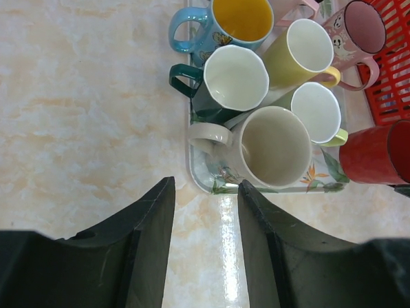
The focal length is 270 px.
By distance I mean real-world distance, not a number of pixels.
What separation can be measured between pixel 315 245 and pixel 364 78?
58.8 cm

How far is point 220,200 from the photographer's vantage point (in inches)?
16.39

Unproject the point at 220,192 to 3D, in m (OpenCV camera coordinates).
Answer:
(0.024, 0.059, 0.413)

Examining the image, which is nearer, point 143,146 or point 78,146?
point 78,146

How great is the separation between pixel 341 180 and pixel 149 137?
0.350m

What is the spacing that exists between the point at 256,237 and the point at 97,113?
0.340m

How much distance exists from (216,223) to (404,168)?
288 mm

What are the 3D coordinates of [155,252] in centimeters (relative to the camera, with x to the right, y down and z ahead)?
(-1.8, 3.6, 9.9)

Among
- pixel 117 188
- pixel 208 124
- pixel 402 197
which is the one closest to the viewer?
pixel 208 124

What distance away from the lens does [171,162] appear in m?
0.399

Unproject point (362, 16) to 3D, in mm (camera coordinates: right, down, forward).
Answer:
(236, -207, 400)

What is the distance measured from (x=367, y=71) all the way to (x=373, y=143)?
0.757 feet

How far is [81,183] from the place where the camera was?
0.356 meters

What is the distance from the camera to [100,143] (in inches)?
14.62

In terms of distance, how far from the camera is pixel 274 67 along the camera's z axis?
40.3cm

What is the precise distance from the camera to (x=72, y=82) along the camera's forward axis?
0.371 meters

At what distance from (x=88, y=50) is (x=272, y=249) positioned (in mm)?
403

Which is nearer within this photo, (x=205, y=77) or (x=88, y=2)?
(x=205, y=77)

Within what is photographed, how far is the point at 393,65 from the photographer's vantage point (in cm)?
47.6

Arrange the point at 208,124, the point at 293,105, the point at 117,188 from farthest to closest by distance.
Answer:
the point at 117,188, the point at 293,105, the point at 208,124

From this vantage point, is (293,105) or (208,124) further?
(293,105)

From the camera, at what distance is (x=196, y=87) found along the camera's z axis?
0.360 meters

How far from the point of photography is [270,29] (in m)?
0.338
